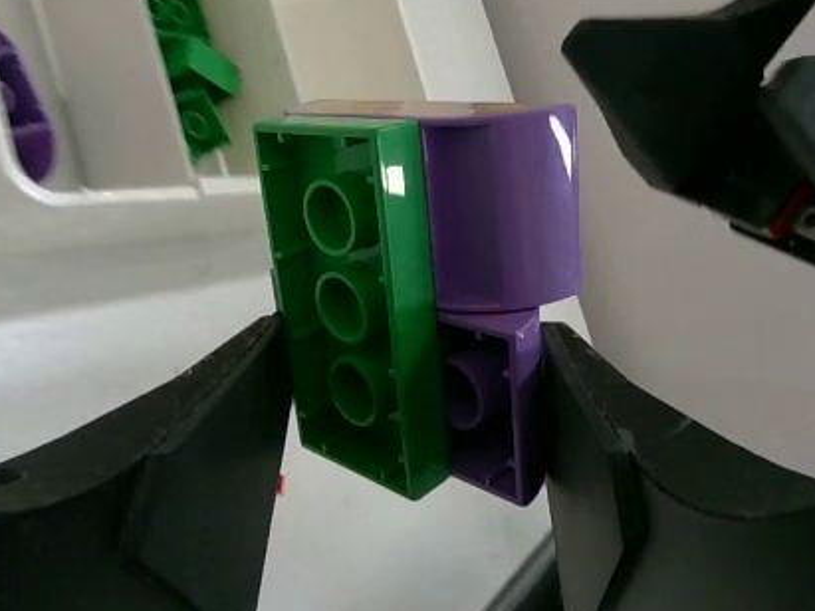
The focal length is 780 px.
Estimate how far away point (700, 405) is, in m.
0.820
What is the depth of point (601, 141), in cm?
84.2
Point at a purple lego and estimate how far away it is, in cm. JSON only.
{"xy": [488, 348], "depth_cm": 13.0}
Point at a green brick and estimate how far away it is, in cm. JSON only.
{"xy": [344, 179], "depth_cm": 12.2}
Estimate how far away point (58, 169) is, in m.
0.330
